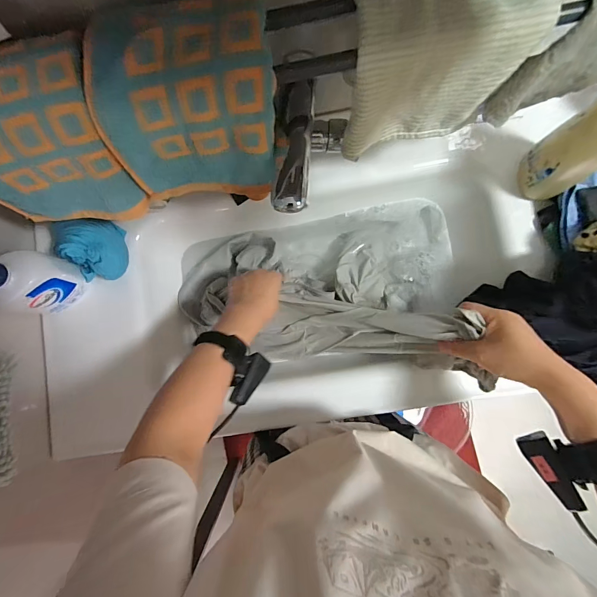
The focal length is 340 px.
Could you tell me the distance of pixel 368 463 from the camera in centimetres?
34.7

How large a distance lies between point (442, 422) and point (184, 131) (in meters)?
1.16

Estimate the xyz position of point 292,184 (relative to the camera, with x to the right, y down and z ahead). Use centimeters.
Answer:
(-1.0, -12.1, 35.7)

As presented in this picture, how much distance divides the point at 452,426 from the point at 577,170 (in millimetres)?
896

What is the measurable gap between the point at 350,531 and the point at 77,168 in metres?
0.40

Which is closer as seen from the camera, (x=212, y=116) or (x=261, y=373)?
(x=212, y=116)

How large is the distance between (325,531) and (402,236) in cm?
49.5

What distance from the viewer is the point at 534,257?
0.54m

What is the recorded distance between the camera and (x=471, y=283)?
22.82 inches

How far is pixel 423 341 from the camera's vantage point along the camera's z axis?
48.1 centimetres

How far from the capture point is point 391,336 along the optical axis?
0.50 m

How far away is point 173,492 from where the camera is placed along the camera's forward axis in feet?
0.85

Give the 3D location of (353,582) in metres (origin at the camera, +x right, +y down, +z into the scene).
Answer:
(0.031, 0.172, 0.213)

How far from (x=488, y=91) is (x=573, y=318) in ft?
0.96

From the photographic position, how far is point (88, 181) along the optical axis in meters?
0.34

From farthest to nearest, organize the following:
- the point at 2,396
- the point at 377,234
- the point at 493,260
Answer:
the point at 377,234 → the point at 493,260 → the point at 2,396

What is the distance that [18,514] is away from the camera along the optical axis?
39.6 centimetres

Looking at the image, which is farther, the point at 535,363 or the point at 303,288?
the point at 303,288

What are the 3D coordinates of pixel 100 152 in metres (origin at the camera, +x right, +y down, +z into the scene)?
(-0.195, -0.143, 0.310)

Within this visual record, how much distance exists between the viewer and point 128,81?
0.902 ft

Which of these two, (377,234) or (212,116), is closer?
(212,116)

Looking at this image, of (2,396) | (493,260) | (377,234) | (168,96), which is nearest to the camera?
(168,96)

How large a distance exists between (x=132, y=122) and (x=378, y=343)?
0.41 m
